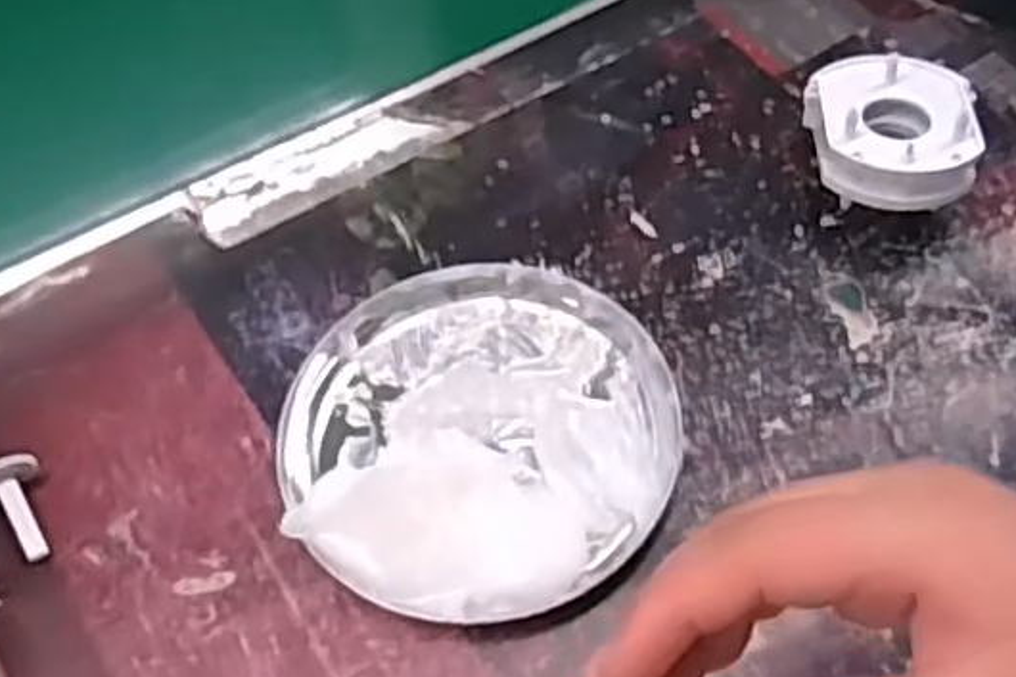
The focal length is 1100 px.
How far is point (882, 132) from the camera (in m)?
0.407
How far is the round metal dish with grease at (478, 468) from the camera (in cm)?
36.2
